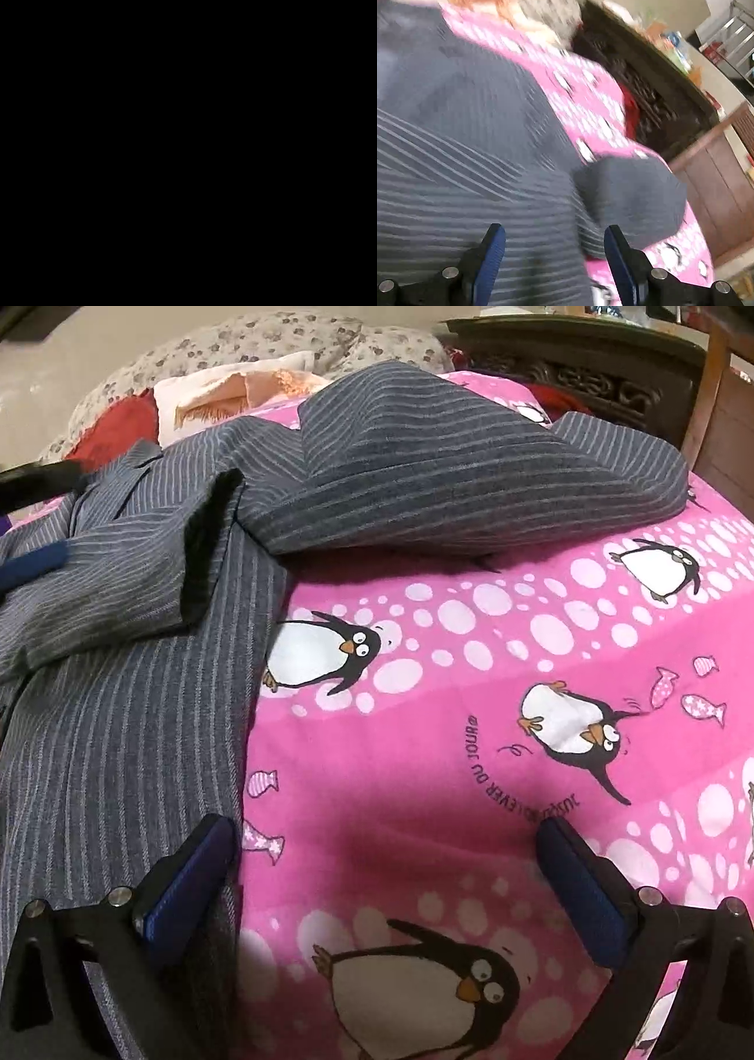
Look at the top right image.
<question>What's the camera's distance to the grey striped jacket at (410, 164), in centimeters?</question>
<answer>15.1 cm</answer>
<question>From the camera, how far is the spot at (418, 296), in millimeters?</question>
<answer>56 mm</answer>
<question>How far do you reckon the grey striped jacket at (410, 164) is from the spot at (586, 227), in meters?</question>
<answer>0.181 m</answer>
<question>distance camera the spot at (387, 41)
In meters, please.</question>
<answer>0.159 m</answer>
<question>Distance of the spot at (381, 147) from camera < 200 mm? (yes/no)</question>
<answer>Yes</answer>
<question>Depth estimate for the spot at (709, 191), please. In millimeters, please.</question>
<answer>583 mm</answer>
